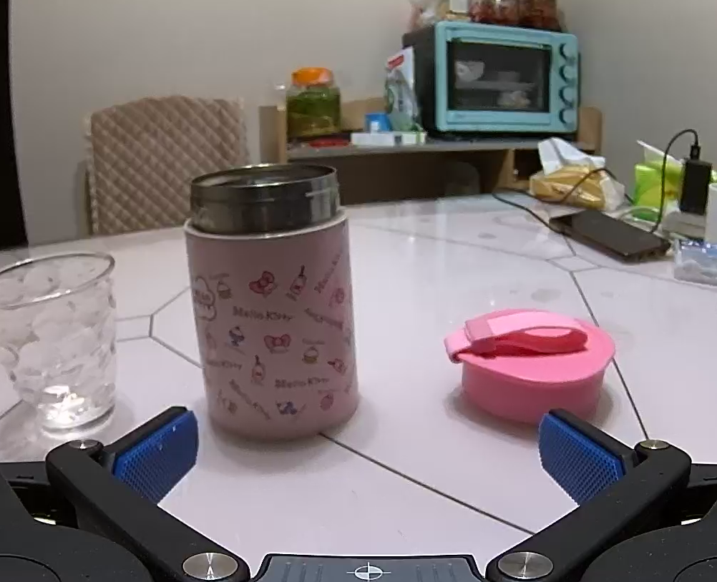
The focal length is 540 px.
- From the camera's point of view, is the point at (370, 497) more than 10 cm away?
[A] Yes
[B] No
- [A]
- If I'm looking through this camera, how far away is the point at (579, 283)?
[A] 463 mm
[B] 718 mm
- [A]
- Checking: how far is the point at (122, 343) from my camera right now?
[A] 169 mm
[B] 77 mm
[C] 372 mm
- [C]
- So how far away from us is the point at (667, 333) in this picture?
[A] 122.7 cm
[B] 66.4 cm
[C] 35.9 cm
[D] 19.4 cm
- [C]
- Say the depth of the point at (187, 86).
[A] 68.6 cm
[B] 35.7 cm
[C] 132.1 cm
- [C]
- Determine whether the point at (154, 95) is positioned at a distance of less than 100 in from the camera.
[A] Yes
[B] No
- [A]
